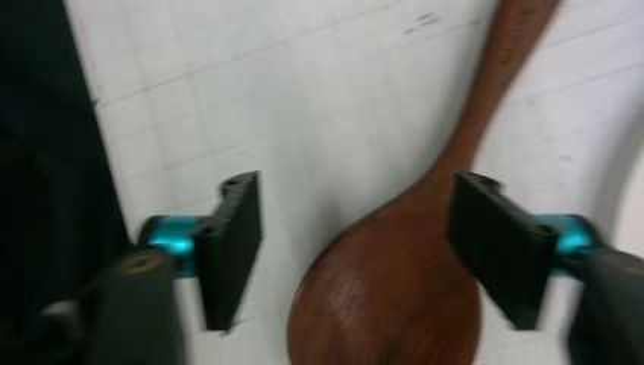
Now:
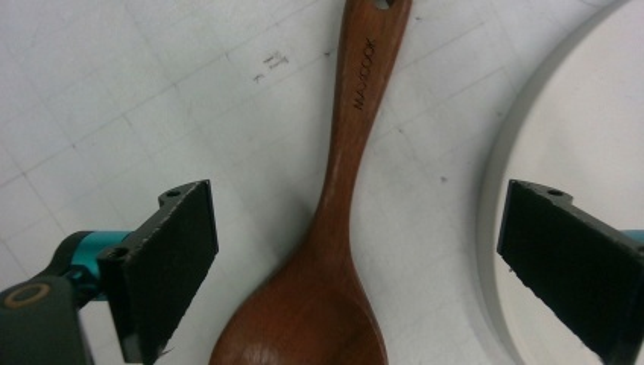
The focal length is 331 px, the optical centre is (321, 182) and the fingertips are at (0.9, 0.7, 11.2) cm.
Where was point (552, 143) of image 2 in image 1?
out of view
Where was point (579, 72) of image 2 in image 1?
out of view
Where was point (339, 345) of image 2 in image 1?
[431, 295]
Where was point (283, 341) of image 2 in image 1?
[375, 278]
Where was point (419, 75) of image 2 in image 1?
[562, 55]
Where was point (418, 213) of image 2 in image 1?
[533, 185]
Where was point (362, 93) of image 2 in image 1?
[510, 52]
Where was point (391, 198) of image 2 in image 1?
[507, 164]
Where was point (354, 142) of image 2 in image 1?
[492, 94]
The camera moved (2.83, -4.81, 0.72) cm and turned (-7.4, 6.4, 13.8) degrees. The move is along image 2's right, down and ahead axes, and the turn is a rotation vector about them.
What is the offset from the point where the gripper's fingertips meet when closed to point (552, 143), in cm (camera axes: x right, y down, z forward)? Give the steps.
In image 1: out of view, so can't triangulate
Depth ≈ 12.3 cm
Right of the camera = (x − centre x) × depth ÷ focal length = (552 − 321) × 12.3 ÷ 331 = 8.6 cm
Down from the camera = (y − centre y) × depth ÷ focal length = (143 − 182) × 12.3 ÷ 331 = -1.4 cm
From the fingertips = (right, down, depth) − fingertips = (8.6, -1.4, 12.3) − (0.9, 0.7, 11.2) = (7.7, -2.1, 1.1) cm
Would closing now pinch that exact spot? no
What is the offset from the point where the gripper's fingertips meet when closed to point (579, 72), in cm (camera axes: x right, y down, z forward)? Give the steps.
In image 1: out of view, so can't triangulate
Depth ≈ 12.1 cm
Right of the camera = (x − centre x) × depth ÷ focal length = (579 − 321) × 12.1 ÷ 331 = 9.4 cm
Down from the camera = (y − centre y) × depth ÷ focal length = (72 − 182) × 12.1 ÷ 331 = -4.0 cm
From the fingertips = (right, down, depth) − fingertips = (9.4, -4.0, 12.1) − (0.9, 0.7, 11.2) = (8.5, -4.7, 0.9) cm
Would closing now pinch that exact spot? no
